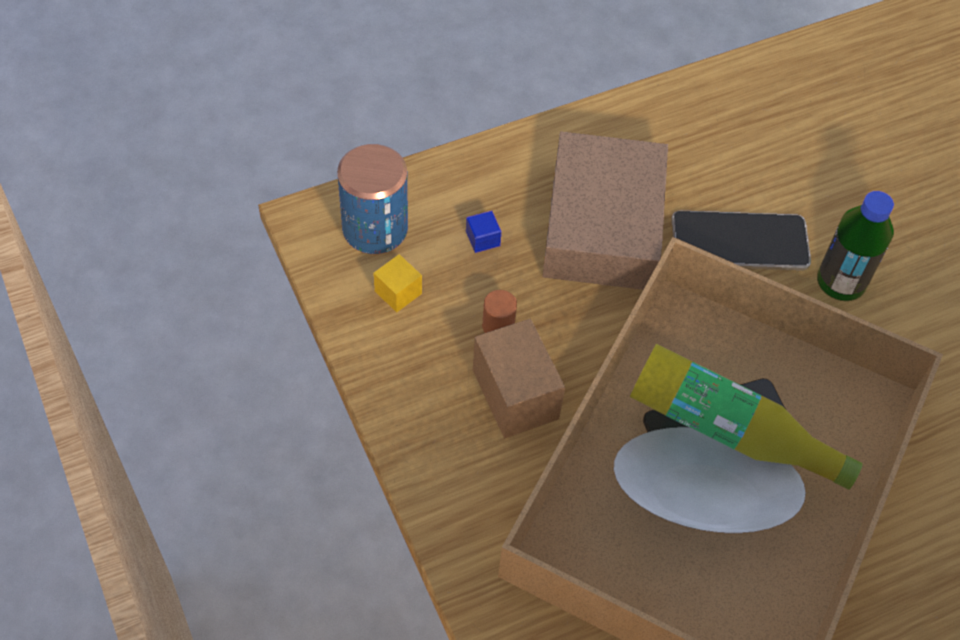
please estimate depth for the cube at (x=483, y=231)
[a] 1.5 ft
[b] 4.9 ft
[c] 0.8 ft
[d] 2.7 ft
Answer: b
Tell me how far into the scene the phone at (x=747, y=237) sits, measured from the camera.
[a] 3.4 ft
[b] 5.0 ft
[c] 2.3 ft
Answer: b
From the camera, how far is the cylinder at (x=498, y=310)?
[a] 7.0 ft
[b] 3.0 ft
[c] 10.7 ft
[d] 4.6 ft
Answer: d
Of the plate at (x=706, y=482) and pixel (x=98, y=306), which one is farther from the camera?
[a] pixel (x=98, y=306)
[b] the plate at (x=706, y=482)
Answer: a
